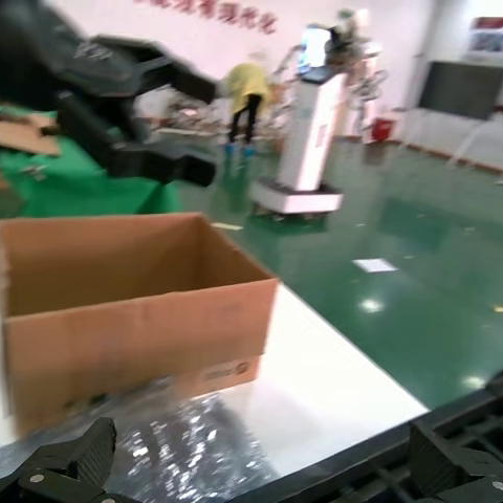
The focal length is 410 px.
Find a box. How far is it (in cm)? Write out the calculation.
Location: (115, 303)
Endpoints: (2, 328), (274, 295)
Span in pixels = sqrt((274 - 2)^2 + (328 - 295)^2) = 274 px
Actual span ≈ 30.3 cm
Depth = focal length * actual span / span in pixels = 410 * 30.3 / 274 = 45.3 cm
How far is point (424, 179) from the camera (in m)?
6.154
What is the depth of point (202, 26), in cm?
623.0
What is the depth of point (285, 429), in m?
0.521
